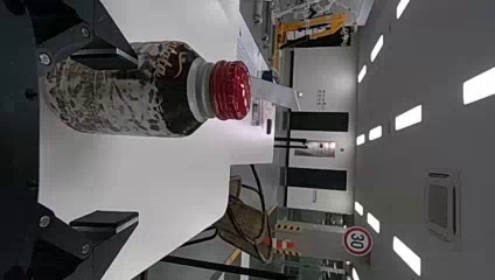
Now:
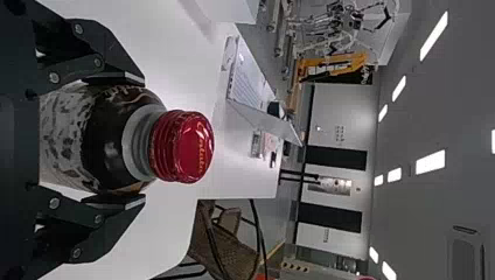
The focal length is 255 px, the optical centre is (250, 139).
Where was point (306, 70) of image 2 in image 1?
[285, 36]
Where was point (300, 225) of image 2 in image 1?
[289, 189]
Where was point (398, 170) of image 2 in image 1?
[379, 128]
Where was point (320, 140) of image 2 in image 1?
[303, 106]
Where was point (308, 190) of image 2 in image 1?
[295, 155]
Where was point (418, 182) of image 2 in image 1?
[398, 137]
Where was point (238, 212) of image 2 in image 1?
[238, 180]
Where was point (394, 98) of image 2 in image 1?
[372, 58]
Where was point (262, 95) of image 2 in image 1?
[257, 64]
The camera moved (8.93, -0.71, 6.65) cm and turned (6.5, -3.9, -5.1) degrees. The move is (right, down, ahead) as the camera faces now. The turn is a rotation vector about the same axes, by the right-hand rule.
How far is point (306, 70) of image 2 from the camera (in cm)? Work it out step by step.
Same point in image 1: (285, 36)
Lens distortion: small
Without the rotation = (285, 36) rotated by (-6.5, 3.9, 5.1) degrees = (309, 71)
Parallax in x = 309 - 306 = 3 px, too small to triangulate
Depth: about 592.1 cm
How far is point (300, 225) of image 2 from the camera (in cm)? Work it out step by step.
Same point in image 1: (289, 189)
Lens distortion: small
Without the rotation = (289, 189) rotated by (-6.5, 3.9, 5.1) degrees = (302, 225)
Parallax in x = 302 - 300 = 2 px, too small to triangulate
Depth: about 792.4 cm
